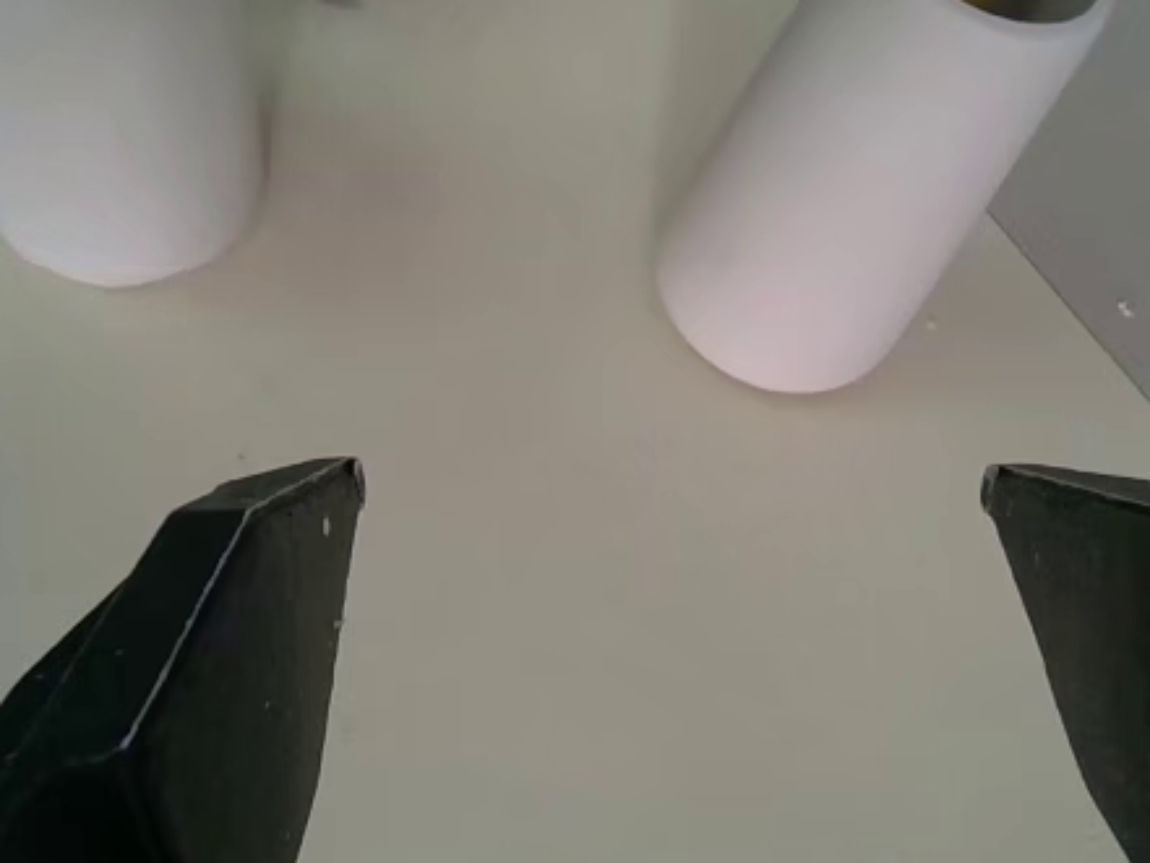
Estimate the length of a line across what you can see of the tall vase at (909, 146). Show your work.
Real span ~ 6.3 cm
Edge pixels: (769, 55), (989, 199)
Span in pixels = sqrt((989 - 769)**2 + (199 - 55)**2) = 263 px
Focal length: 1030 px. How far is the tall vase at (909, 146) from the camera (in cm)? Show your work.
Depth = focal length * real span / span in pixels = 1030 * 6.3 / 263 = 24.7 cm
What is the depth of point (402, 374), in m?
0.292
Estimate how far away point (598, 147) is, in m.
0.344
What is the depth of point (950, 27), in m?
0.204
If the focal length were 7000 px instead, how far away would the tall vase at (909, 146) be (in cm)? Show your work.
Depth = focal length * real span / span in pixels = 7000 * 6.3 / 263 = 167.7 cm
